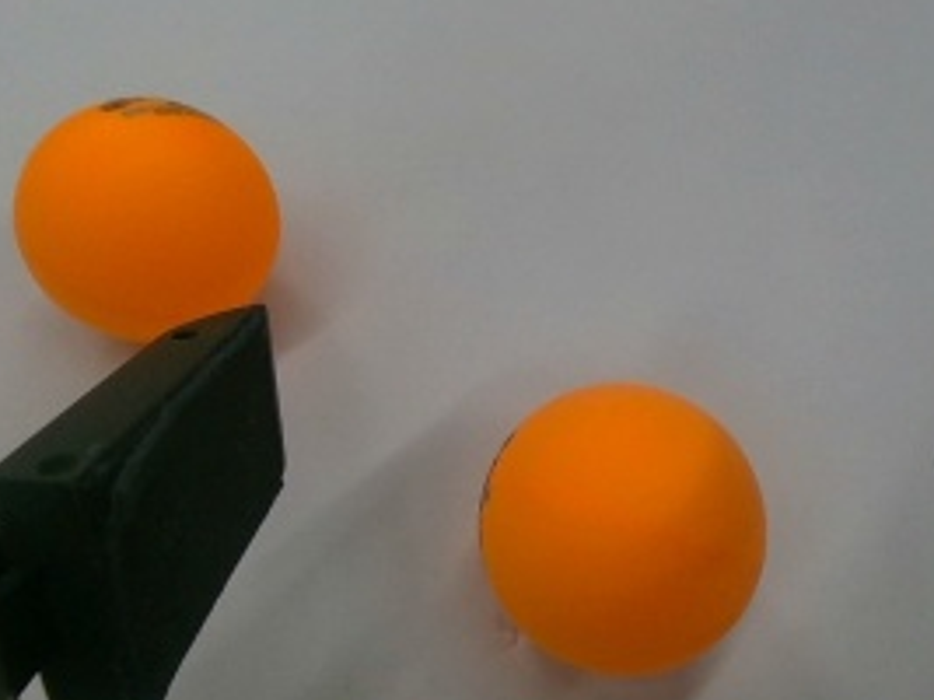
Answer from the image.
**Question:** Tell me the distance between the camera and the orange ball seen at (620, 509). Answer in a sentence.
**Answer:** The orange ball seen at (620, 509) sits 95 millimeters from the camera.

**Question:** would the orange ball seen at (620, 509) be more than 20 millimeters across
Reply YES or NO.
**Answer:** YES

